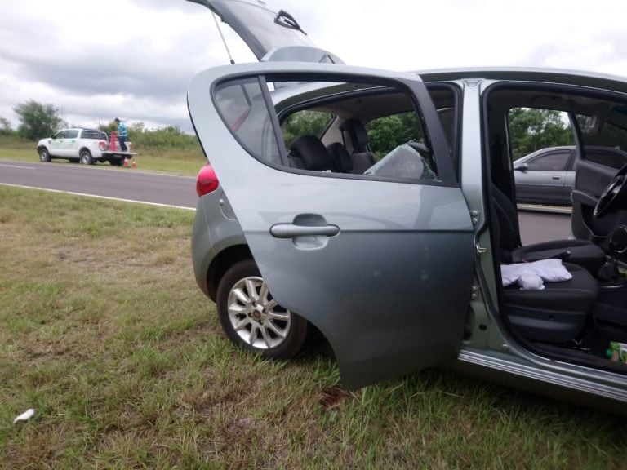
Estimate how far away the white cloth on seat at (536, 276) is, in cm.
242.2
